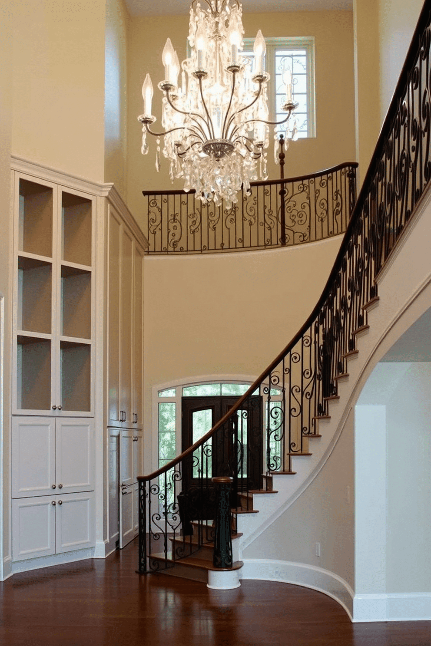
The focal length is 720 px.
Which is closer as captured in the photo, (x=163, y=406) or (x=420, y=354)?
(x=420, y=354)

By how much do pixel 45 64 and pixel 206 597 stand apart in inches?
245

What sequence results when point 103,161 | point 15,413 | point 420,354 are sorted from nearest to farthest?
point 420,354 → point 15,413 → point 103,161

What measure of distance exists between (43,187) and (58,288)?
1.14m

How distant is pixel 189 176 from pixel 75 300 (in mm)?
2404

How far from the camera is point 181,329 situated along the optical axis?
429 inches

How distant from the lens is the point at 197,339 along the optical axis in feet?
35.6

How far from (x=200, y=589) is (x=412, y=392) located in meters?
2.70

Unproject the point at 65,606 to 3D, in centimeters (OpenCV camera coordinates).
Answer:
(-125, 237, 606)

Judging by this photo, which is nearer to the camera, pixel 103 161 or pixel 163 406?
pixel 103 161

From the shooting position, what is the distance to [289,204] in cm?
1230

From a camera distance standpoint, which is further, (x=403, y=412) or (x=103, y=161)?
(x=103, y=161)

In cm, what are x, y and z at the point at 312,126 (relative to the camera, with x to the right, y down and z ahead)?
(170, -344, 1270)

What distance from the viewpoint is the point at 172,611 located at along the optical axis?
231 inches

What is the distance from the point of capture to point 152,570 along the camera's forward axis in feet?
24.3

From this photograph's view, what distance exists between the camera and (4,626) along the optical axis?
17.9ft

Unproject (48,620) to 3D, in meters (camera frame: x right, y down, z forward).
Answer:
(-1.30, 2.32, 5.66)

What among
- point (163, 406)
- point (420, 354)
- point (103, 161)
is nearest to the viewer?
point (420, 354)

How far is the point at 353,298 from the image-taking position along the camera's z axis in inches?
232

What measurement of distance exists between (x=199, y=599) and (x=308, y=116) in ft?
29.6

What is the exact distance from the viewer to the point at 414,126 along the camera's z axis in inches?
159

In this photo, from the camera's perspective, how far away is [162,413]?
10.9m

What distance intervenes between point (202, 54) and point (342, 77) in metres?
7.44
